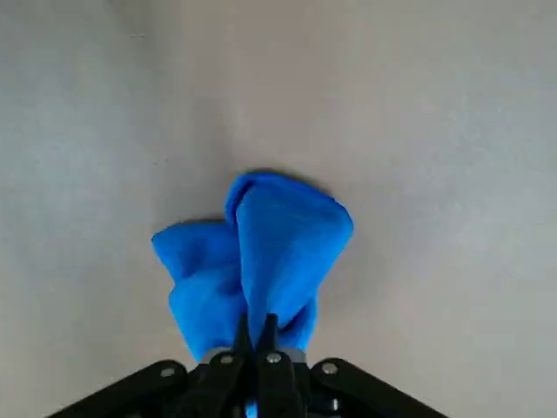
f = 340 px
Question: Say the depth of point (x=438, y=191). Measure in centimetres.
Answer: Around 23.7 cm.

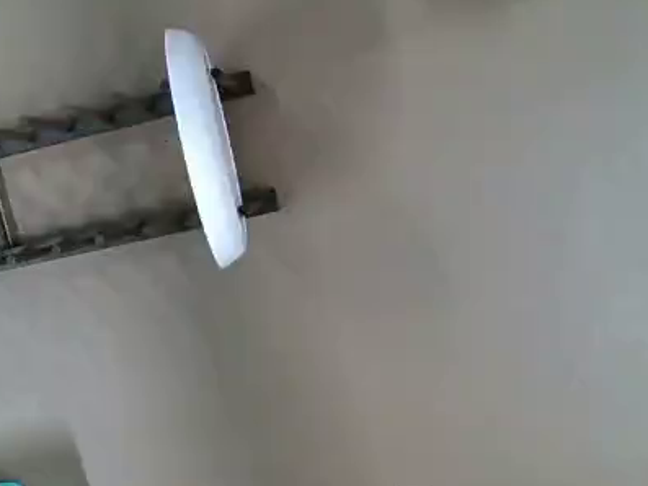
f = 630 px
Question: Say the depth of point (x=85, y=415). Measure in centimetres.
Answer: Around 61.6 cm.

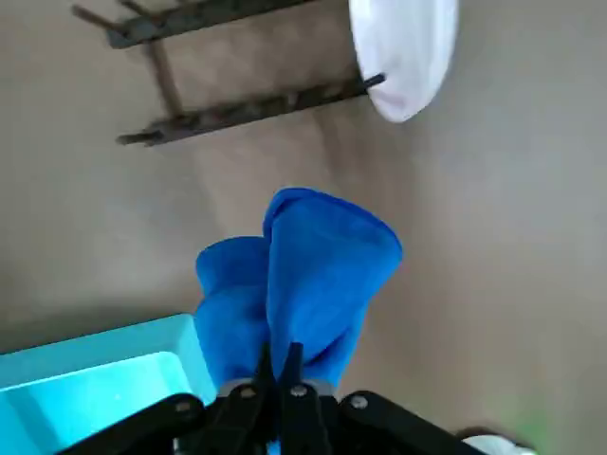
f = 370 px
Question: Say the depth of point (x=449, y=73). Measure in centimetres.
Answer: Around 41.9 cm.

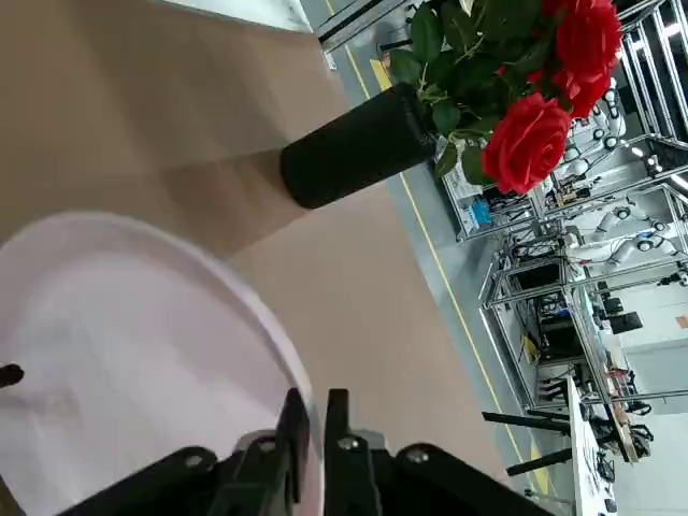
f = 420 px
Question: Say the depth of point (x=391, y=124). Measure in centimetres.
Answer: Around 46.1 cm.

